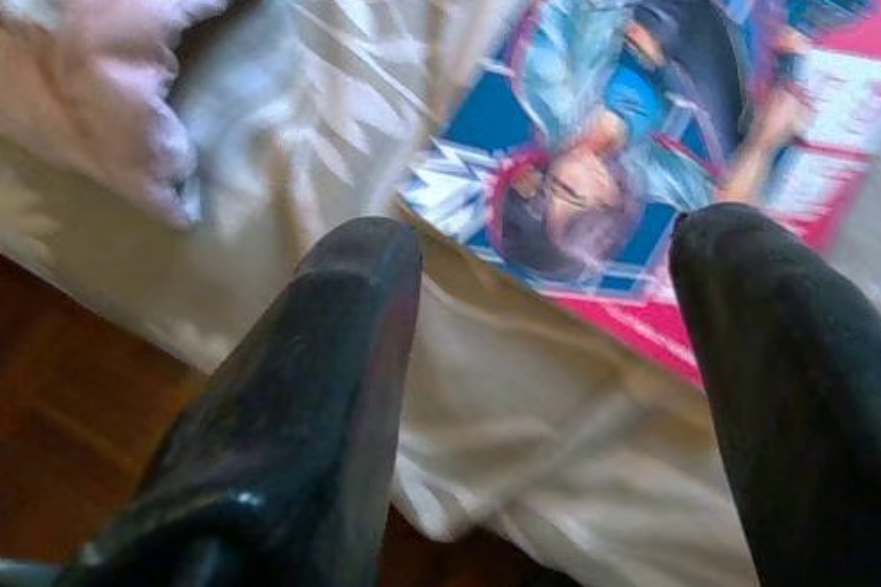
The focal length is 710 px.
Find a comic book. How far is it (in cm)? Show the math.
Pixel: (713, 45)
Edges: (526, 0), (852, 195)
Size in pixels = sqrt((852 - 526)^2 + (195 - 0)^2) = 380 px
True size: about 14.8 cm
Depth = focal length * true size / size in pixels = 710 * 14.8 / 380 = 27.7 cm
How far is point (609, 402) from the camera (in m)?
0.272
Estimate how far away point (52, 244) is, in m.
0.311
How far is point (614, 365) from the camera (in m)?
0.268
